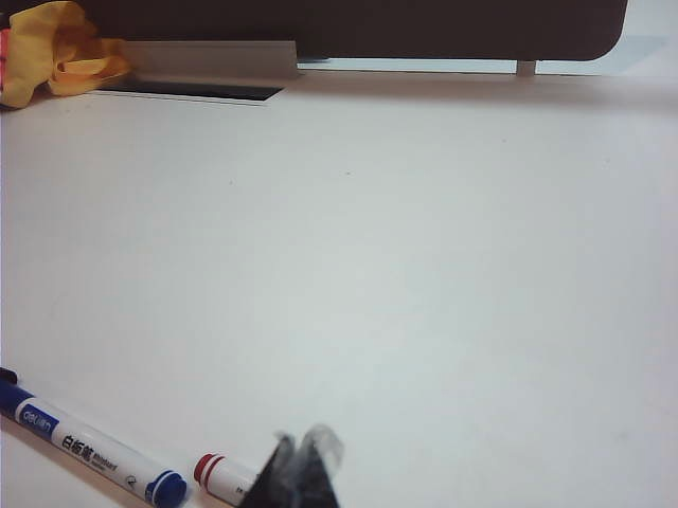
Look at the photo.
<question>How far off is the spot at (566, 245) from whoever took this picture (mm)? Roughly is fine. Number only.</question>
<answer>339</answer>
<question>Quick check: how far is the spot at (586, 360) from the spot at (160, 225) (mm)? Roughly is fine. Number only.</question>
<answer>344</answer>
<question>Looking at this photo, what's the depth of the spot at (586, 360) (mm)? Roughly is fine. Number only.</question>
<answer>258</answer>
<question>Please compute the straight-line distance between the spot at (462, 61) and the spot at (566, 245). [mm] Roughly is fine. Number only.</question>
<answer>438</answer>
<question>What is the distance between the camera and the spot at (578, 251) (mm)? Roughly is fine. Number only.</question>
<answer>331</answer>
<question>delta depth the spot at (160, 225) vs the spot at (473, 378) (mm)? Roughly is fine. Number only.</question>
<answer>168</answer>
<question>how far apart the spot at (578, 251) and the spot at (473, 378)
[mm] Roughly is fine. Number only.</question>
<answer>136</answer>
<question>What's the depth of the spot at (464, 346) in this frame (mm)? Roughly is fine. Number only.</question>
<answer>275</answer>
